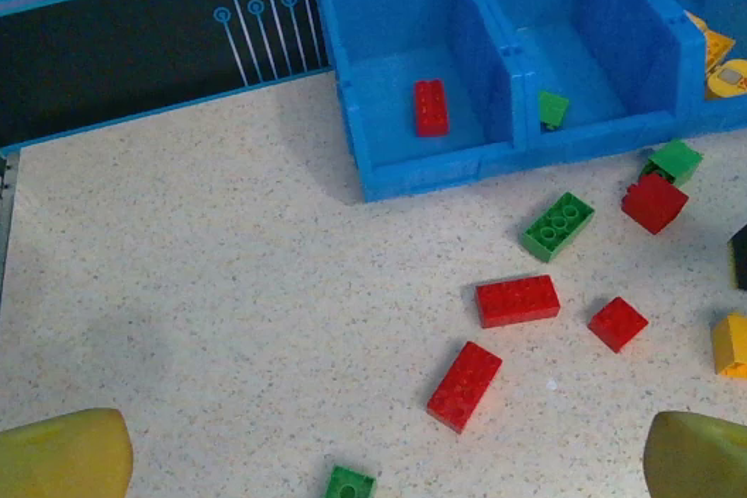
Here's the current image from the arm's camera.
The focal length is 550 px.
(1) is the red lego near (453, 402) right of the gripper? Answer in JSON.
Solution: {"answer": true}
(2) After the gripper moves 100 mm in its pointing direction, are the fingertips beyond the point level with the red lego near (453, 402)? Answer in JSON.
Solution: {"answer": false}
